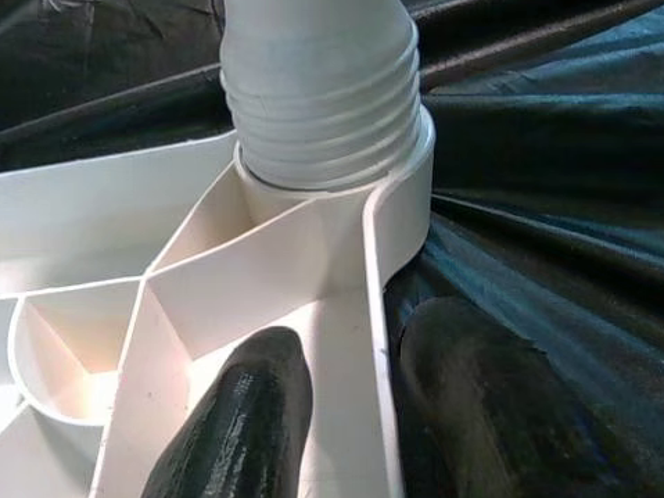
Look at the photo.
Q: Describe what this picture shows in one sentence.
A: Dark gripper fingers reach toward a white plastic piece with raised dividing walls and a ribbed white post set into its corner, all resting on shiny, wrinkled black sheeting.
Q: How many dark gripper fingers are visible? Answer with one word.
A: Two
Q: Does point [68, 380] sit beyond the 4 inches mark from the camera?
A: yes
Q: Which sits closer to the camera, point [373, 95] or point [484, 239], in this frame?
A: point [373, 95]
